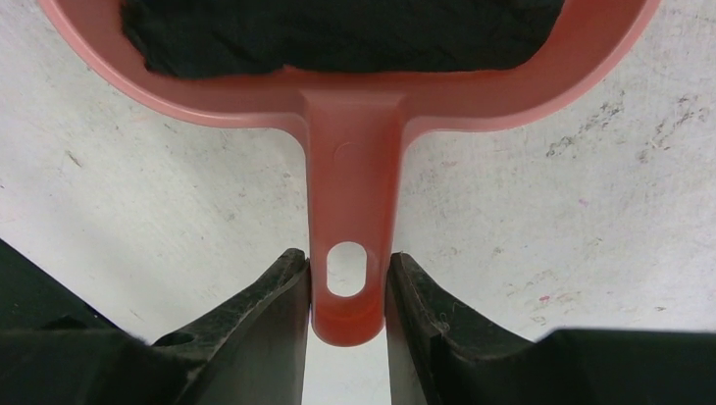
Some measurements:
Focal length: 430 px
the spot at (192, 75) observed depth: 11.4 centimetres
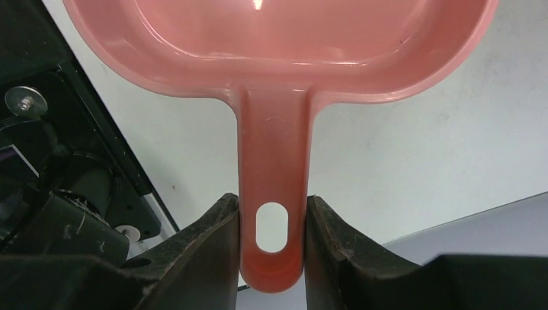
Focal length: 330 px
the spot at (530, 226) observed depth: 47.3 centimetres
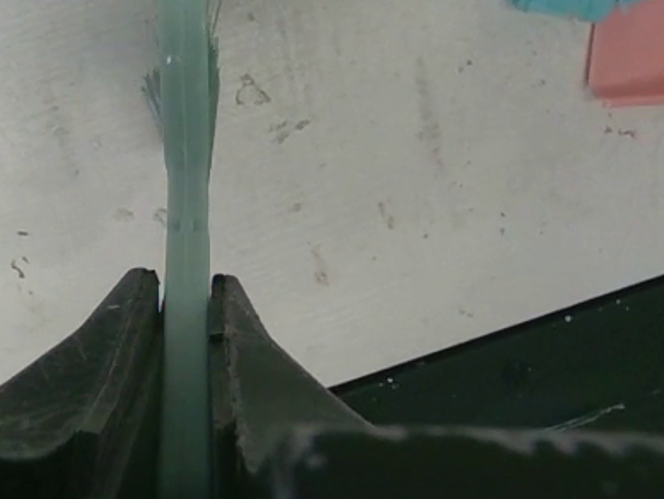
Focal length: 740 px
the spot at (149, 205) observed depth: 28.2 centimetres
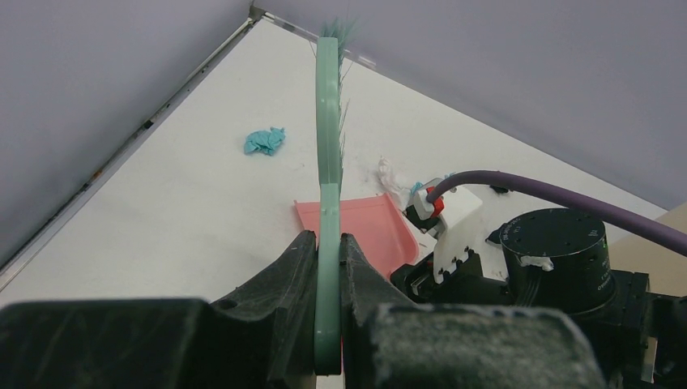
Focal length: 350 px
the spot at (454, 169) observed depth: 60.4 centimetres
